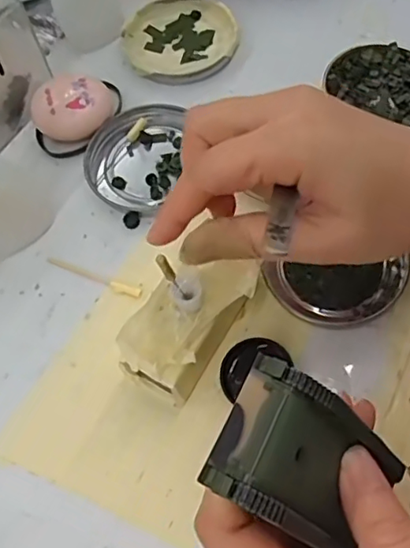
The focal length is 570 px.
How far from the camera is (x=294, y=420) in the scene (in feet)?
0.614

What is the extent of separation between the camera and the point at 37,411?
0.297m

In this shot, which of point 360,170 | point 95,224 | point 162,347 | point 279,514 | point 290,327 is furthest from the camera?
point 95,224

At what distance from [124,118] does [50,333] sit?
0.468 feet

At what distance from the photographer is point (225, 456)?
0.179 m

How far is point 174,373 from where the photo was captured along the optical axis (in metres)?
0.265

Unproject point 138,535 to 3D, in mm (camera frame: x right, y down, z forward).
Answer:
(-28, 115, 269)

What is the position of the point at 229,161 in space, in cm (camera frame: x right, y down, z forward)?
(0.9, -4.3, 21.5)

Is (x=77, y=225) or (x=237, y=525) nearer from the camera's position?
(x=237, y=525)

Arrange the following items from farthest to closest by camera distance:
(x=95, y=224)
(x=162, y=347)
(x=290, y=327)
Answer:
(x=95, y=224), (x=290, y=327), (x=162, y=347)

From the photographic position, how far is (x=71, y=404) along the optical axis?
29.6 cm

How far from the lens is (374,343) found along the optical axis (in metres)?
0.290

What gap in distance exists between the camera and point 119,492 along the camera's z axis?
0.277 meters

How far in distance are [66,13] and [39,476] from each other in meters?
0.286

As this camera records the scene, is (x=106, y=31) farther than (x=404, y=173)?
Yes

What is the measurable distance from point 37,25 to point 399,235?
32.4 centimetres

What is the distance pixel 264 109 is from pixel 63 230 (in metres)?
0.166

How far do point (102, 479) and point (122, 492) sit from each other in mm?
11

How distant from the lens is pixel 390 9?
0.391 metres

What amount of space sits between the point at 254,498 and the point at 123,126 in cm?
26.0

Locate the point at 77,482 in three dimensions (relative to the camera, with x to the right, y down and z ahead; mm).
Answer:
(-57, 95, 280)

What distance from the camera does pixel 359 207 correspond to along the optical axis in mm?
212

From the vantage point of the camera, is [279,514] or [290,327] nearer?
[279,514]
